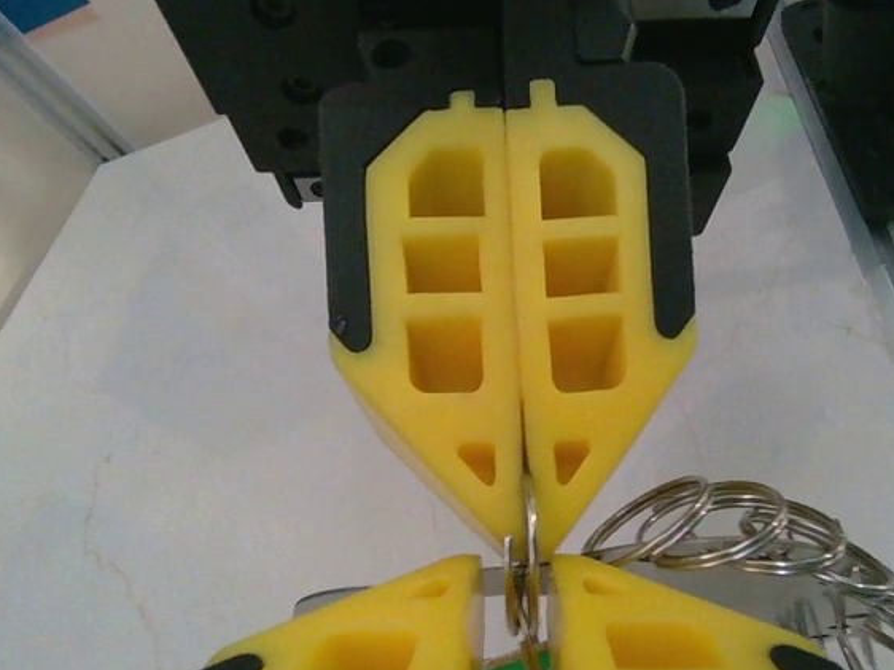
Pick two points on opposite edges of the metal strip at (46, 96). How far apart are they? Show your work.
Real span ≈ 4.6 cm
Edges: (35, 108), (65, 79)
Span in the image = sqrt((65 - 35)^2 + (108 - 79)^2) = 42 px
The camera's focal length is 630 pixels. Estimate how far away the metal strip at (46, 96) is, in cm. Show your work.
Distance from the camera = focal length * real span / span in the image = 630 * 4.6 / 42 = 69.0 cm
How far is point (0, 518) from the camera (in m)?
0.432
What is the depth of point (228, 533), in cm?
35.0
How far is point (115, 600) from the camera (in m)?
0.354
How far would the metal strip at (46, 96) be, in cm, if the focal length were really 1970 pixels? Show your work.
Distance from the camera = focal length * real span / span in the image = 1970 * 4.6 / 42 = 215.8 cm
